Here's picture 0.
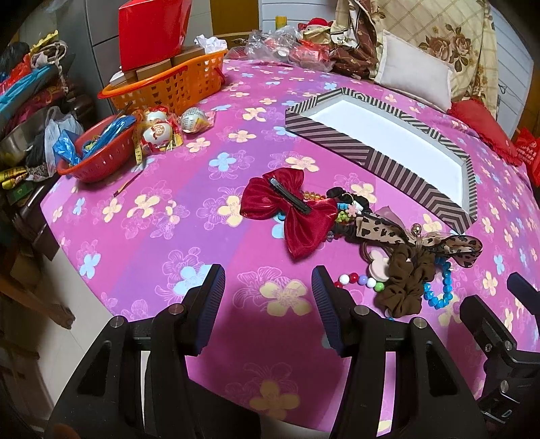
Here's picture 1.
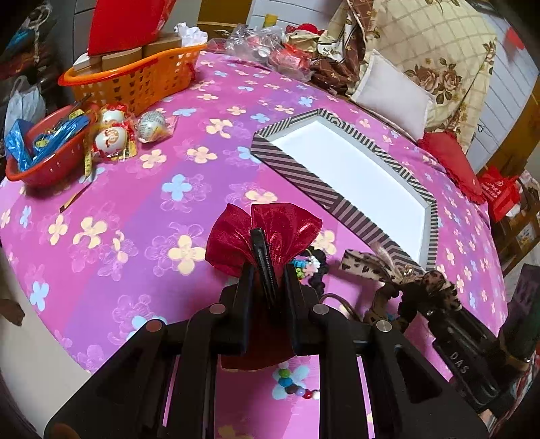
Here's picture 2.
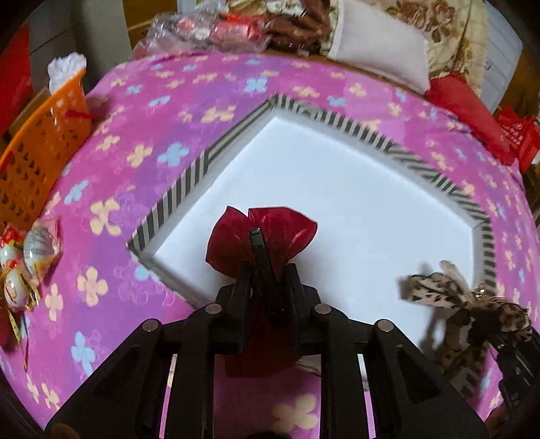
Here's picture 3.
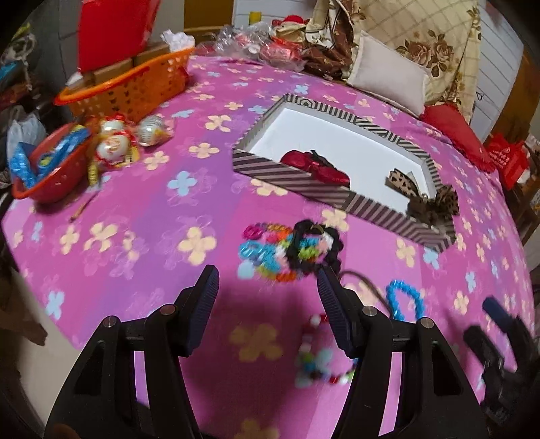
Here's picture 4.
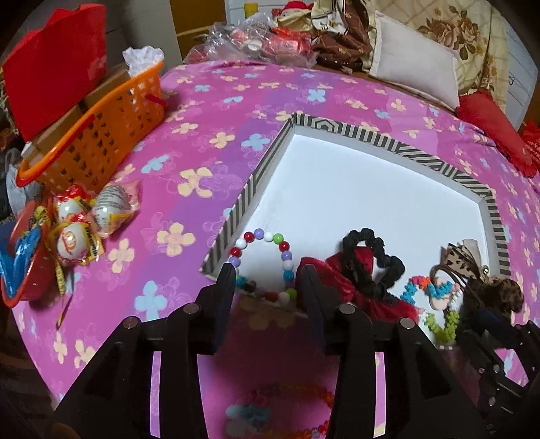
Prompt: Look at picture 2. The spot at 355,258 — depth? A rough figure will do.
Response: 0.16 m

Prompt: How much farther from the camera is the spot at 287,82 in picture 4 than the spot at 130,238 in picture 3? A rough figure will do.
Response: 0.21 m

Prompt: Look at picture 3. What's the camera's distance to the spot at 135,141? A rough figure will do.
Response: 0.25 m

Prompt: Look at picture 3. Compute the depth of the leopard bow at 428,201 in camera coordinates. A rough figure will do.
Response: 0.25 m

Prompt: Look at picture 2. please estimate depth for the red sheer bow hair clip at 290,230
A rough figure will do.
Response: 0.12 m

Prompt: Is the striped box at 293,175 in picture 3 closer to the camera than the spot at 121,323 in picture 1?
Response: no

